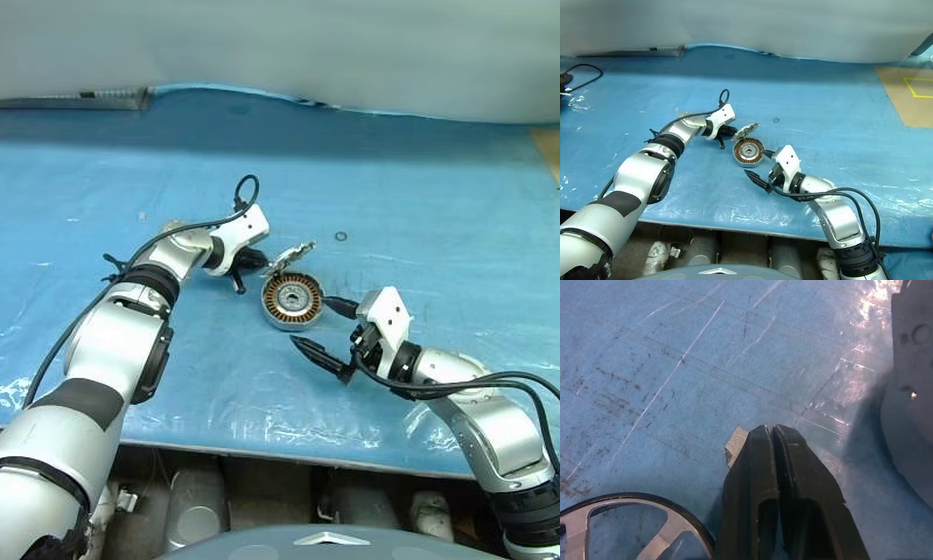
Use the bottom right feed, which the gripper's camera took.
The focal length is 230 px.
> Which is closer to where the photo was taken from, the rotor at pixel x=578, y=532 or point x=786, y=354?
rotor at pixel x=578, y=532
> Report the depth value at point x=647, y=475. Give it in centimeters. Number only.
10.4
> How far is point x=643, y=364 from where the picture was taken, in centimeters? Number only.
12.4
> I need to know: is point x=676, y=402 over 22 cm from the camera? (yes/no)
No
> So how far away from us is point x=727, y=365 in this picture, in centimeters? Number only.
12.1
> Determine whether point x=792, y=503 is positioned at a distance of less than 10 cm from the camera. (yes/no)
Yes
